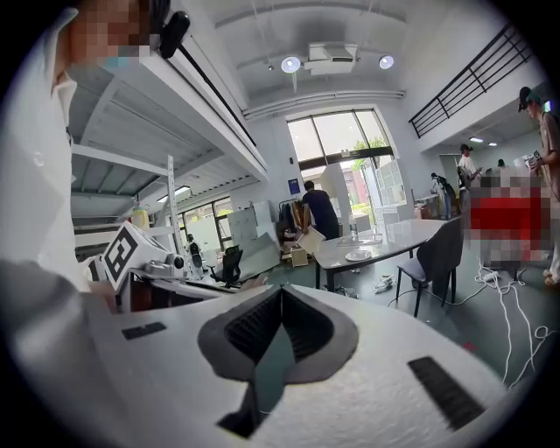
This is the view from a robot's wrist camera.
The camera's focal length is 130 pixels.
the point at column 206, row 192 depth (centimeters) ... 428
farther from lens, the point at column 237, row 250 or the point at column 248, row 192 ... point at column 248, row 192
farther from viewpoint the point at column 259, row 281 vs the point at column 284, row 243 ... point at column 284, row 243
the point at column 238, row 125 camera depth (centimeters) ... 194
straight-line distance the point at column 248, row 192 to the point at column 237, row 250 (centimeters) ... 219
camera depth of the point at column 201, row 206 (centimeters) ... 468
true distance the point at column 238, row 125 to the point at column 206, row 192 (centimeters) ... 310
